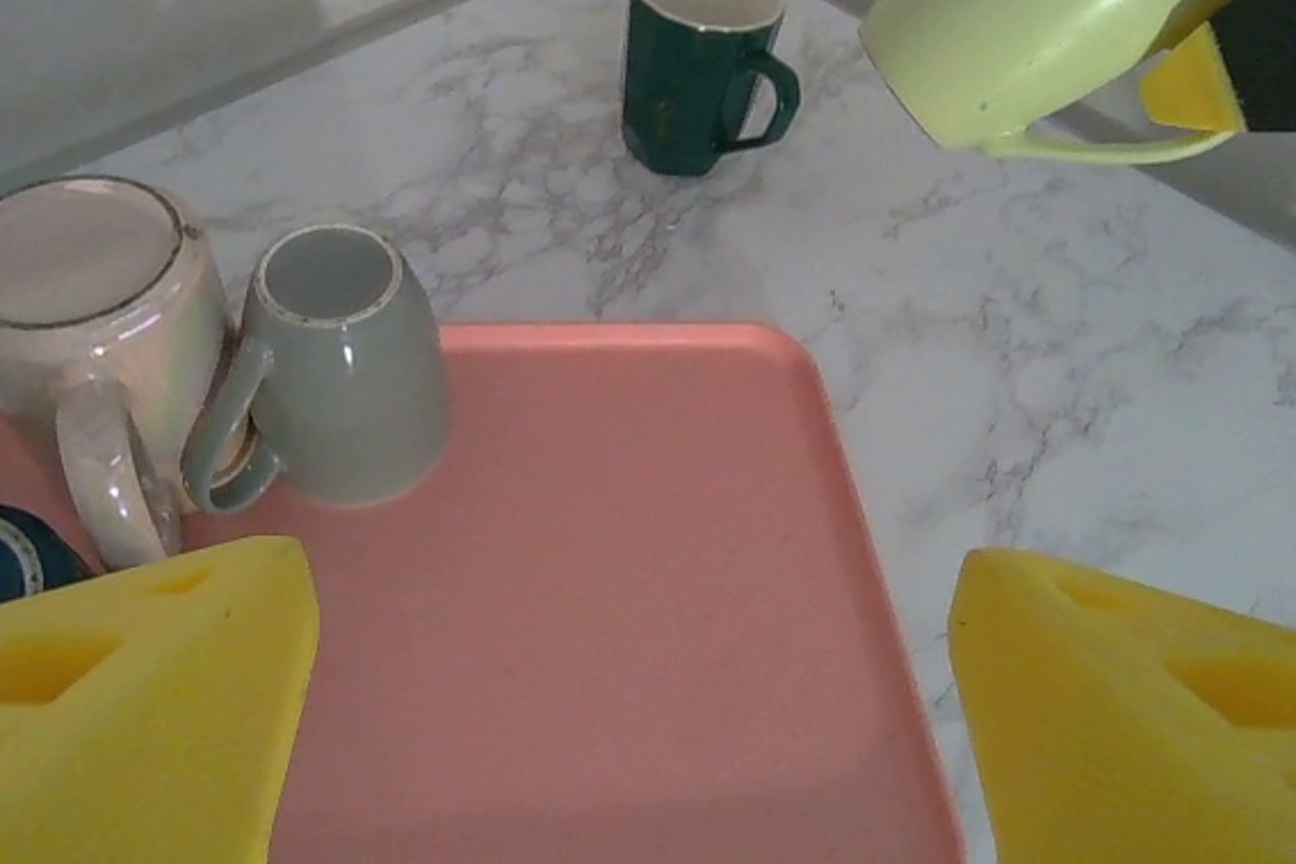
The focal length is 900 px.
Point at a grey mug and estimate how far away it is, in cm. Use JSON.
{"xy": [338, 372], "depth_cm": 31.8}
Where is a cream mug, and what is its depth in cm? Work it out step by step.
Position in the image: (78, 304)
Opposite edges: (17, 424), (218, 278)
Size in the image = √((218 - 17)² + (424 - 278)²) = 248 px
True size ≈ 8.1 cm
Depth = focal length × true size / size in the image = 900 × 8.1 / 248 = 29.4 cm
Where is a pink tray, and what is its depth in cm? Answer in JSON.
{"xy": [612, 646], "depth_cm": 35.0}
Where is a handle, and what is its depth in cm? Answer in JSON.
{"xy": [763, 64], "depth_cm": 46.0}
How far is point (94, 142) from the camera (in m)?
0.510
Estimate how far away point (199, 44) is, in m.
0.541
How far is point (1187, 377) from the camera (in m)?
0.488
